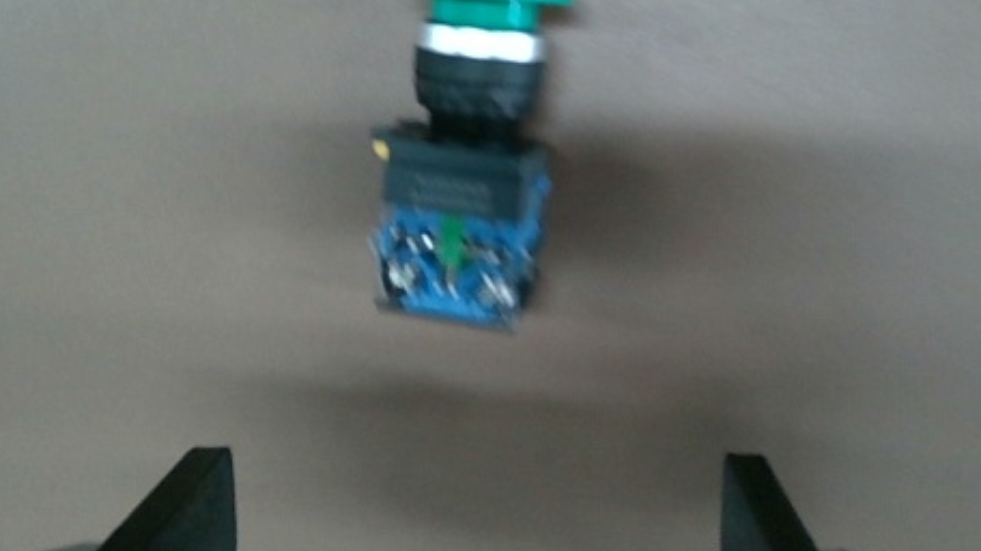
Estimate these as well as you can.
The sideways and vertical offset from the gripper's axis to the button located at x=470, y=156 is 0.004 meters to the left and 0.061 meters up.
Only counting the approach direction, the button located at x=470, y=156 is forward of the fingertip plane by 0.025 meters.
